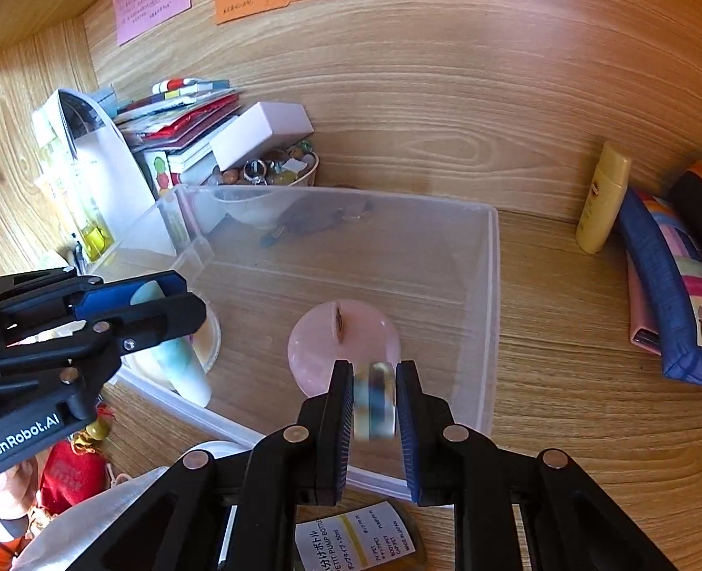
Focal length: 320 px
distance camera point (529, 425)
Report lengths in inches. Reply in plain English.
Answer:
The distance between the camera and point (529, 425) comes out to 6.0 inches.
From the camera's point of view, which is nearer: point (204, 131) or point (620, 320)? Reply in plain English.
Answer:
Between point (204, 131) and point (620, 320), the lens is nearest to point (620, 320).
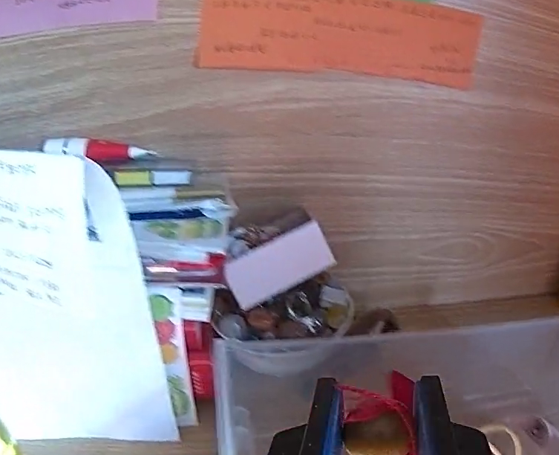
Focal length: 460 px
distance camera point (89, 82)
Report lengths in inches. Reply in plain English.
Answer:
The distance between the camera and point (89, 82) comes out to 11.8 inches.
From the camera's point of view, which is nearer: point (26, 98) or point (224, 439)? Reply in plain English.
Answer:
Between point (26, 98) and point (224, 439), the lens is nearest to point (224, 439).
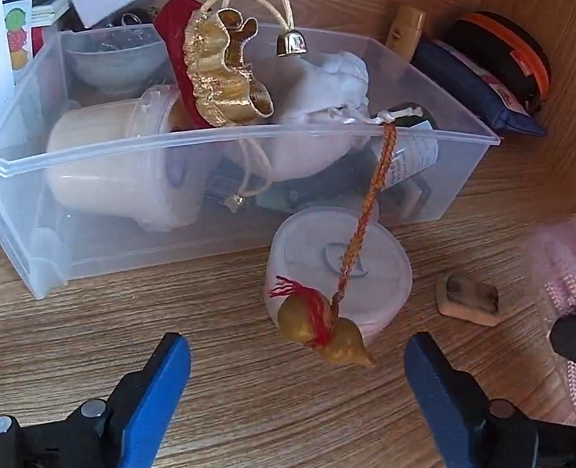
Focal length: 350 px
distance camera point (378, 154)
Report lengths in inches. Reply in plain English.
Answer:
The distance between the camera and point (378, 154) comes out to 6.1 inches.
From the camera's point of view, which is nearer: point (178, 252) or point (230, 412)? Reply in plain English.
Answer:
Between point (178, 252) and point (230, 412), the lens is nearest to point (230, 412).
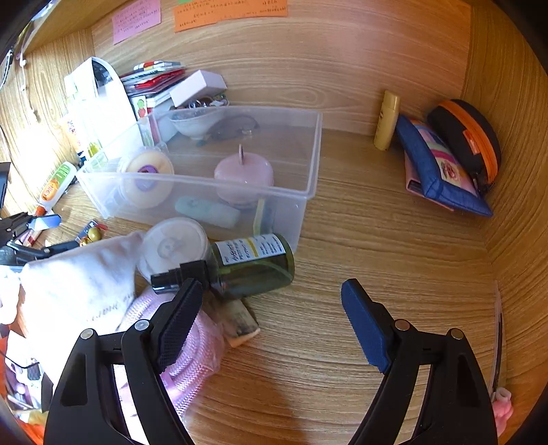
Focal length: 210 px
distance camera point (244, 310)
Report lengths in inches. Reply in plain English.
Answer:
The distance between the camera and point (244, 310) comes out to 5.6 inches.
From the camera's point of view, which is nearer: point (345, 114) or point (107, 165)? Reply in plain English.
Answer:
Between point (345, 114) and point (107, 165), the lens is nearest to point (107, 165).
